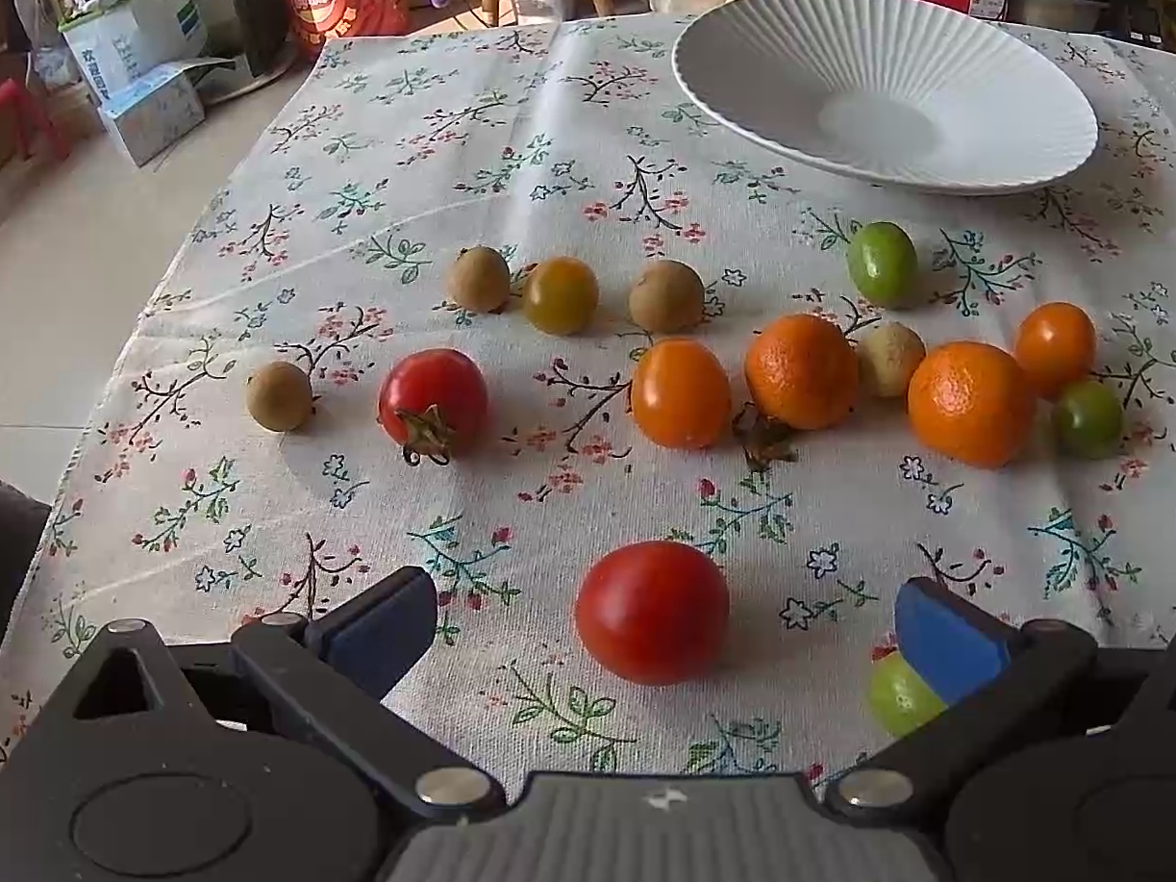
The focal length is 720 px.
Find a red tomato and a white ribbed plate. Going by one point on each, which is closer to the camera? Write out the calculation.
Red tomato: pixel (652, 610), depth ≈ 16.8 cm
White ribbed plate: pixel (890, 93), depth ≈ 34.4 cm
Compare the depths: 16.8 < 34.4
Answer: red tomato
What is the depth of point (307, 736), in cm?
7.0
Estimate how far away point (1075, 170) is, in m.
0.248
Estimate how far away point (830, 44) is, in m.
0.350
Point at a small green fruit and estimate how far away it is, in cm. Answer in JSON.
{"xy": [900, 694], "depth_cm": 16.0}
